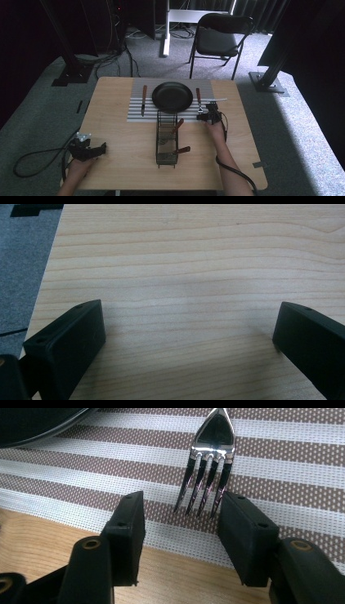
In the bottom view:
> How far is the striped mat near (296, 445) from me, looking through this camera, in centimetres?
11.2 centimetres.
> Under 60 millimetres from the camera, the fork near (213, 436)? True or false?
False.
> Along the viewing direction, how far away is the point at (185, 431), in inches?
5.0 inches.
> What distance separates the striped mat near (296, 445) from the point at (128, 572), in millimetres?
104 millimetres.
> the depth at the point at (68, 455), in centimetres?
14.5 centimetres.
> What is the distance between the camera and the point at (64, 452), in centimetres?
14.6 centimetres.
